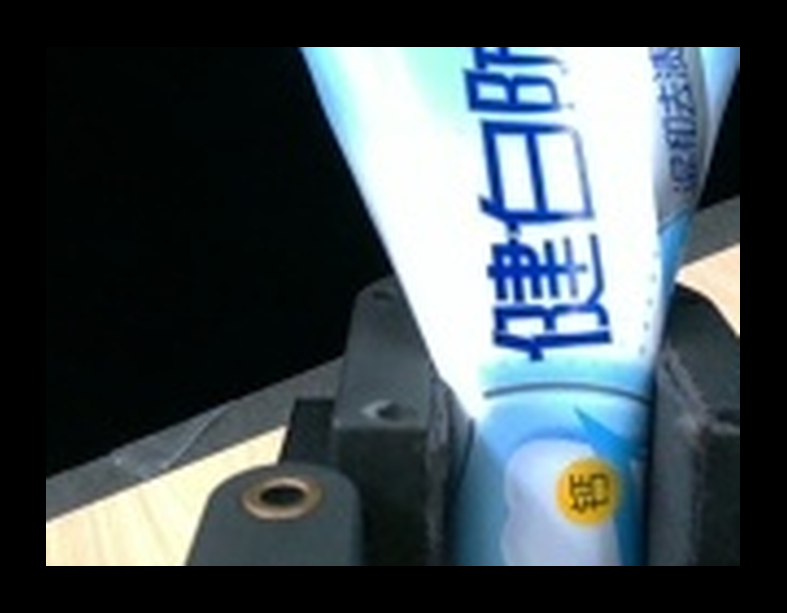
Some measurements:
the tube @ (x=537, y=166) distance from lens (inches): 3.4
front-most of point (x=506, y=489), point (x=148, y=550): point (x=506, y=489)
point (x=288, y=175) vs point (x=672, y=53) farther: point (x=288, y=175)
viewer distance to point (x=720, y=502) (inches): 2.9
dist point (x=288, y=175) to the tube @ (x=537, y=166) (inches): 39.4
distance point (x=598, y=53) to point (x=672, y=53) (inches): 0.3
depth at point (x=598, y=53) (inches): 3.4
